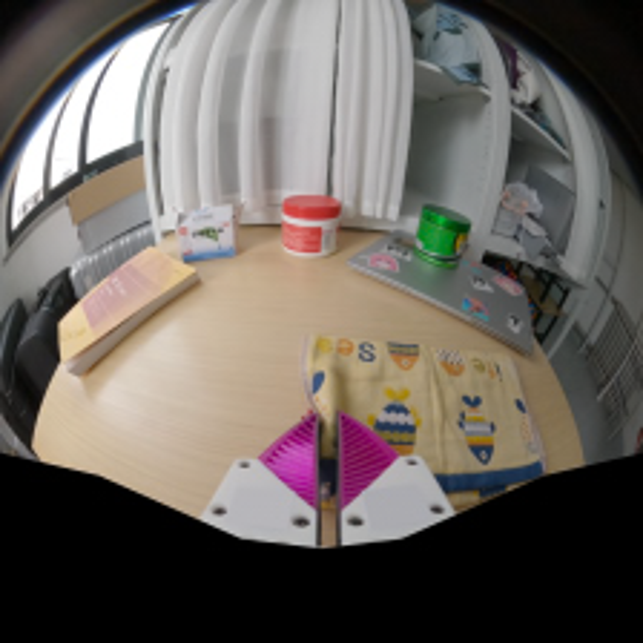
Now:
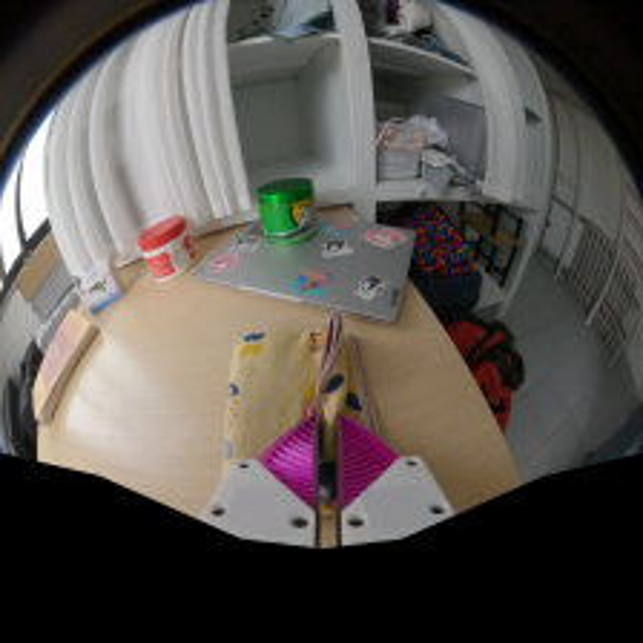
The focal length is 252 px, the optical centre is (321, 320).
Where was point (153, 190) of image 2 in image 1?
[301, 160]
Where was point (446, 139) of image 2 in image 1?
[541, 211]
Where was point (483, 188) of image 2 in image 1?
[562, 262]
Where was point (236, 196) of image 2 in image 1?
[388, 203]
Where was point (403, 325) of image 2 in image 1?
[534, 359]
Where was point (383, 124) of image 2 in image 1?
[506, 185]
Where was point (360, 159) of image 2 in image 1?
[485, 209]
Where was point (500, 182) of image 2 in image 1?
[574, 260]
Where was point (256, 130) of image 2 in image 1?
hidden
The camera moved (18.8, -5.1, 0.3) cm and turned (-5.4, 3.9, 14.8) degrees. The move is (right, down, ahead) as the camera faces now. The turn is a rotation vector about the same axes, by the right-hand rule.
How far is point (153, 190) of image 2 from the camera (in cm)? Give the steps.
Same point in image 1: (301, 160)
Lens distortion: too large to triangulate
Depth by eye ≈ 35.6 cm
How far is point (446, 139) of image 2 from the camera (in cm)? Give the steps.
Same point in image 1: (541, 211)
Lens distortion: too large to triangulate
Depth by eye ≈ 45.3 cm
